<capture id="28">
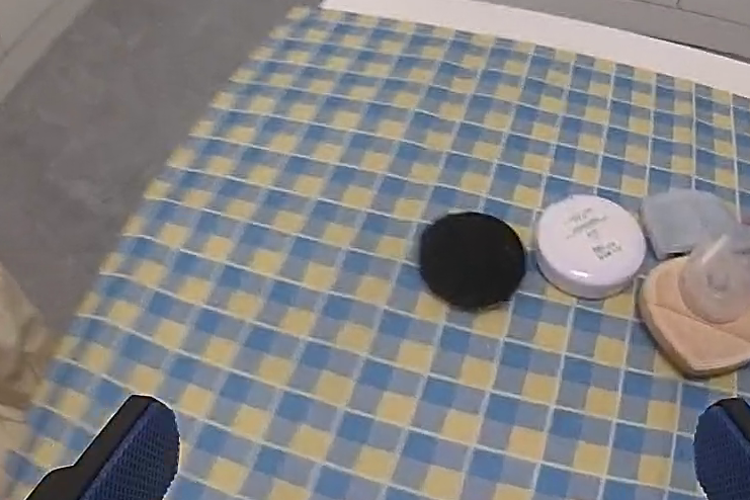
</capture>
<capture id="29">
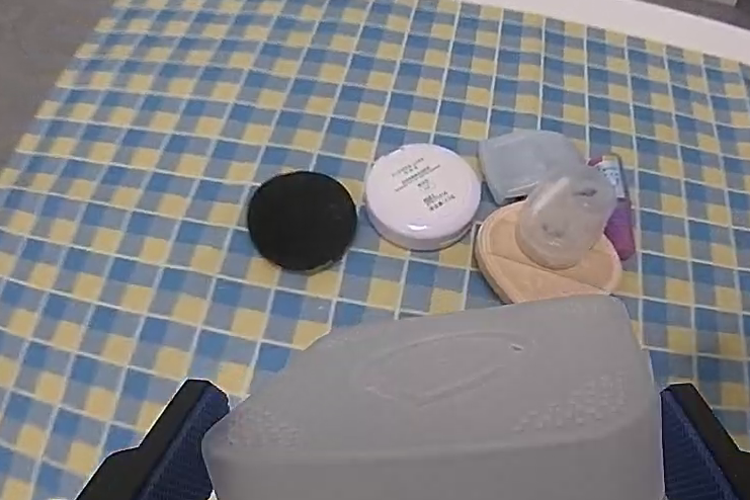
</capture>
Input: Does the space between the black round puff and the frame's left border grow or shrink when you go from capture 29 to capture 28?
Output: grow
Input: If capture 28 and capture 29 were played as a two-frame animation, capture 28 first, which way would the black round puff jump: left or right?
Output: left
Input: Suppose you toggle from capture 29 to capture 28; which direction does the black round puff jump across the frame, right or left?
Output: right
